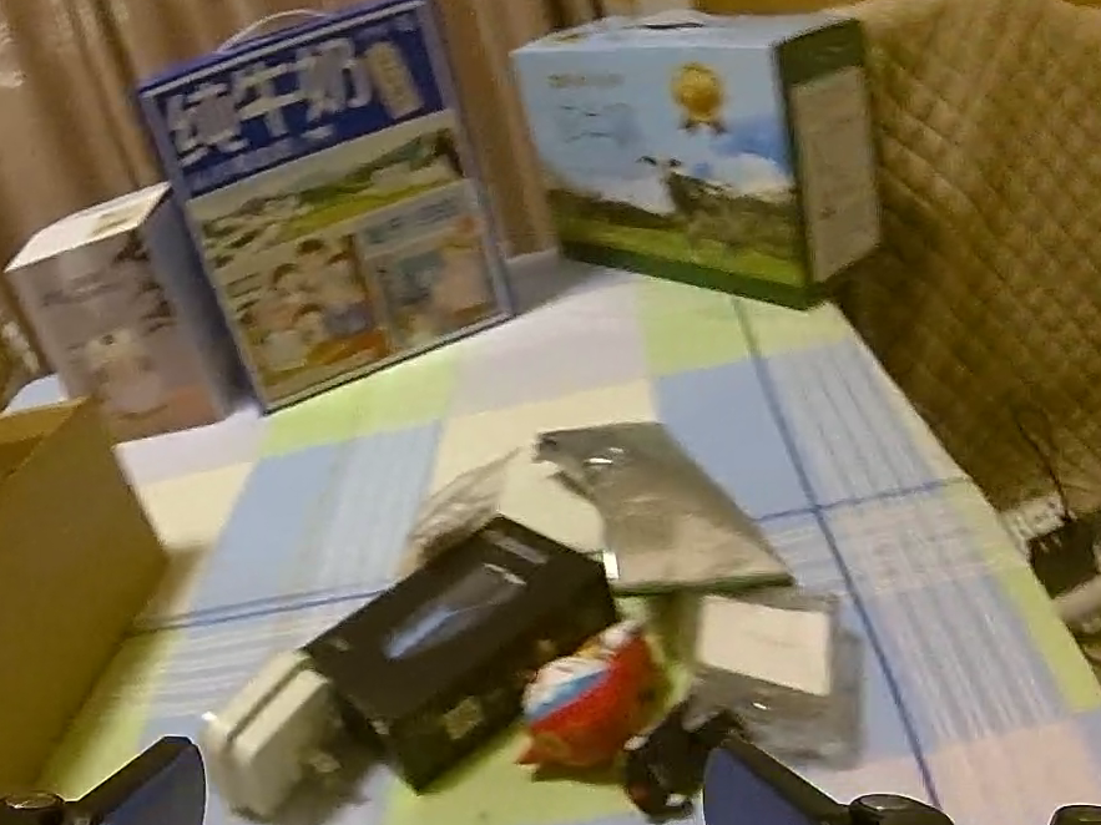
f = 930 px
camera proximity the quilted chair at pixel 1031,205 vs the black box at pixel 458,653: black box
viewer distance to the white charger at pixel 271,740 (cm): 36.9
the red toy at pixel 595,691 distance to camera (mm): 356
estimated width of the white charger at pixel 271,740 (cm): 6.5
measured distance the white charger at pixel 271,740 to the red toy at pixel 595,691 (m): 0.133
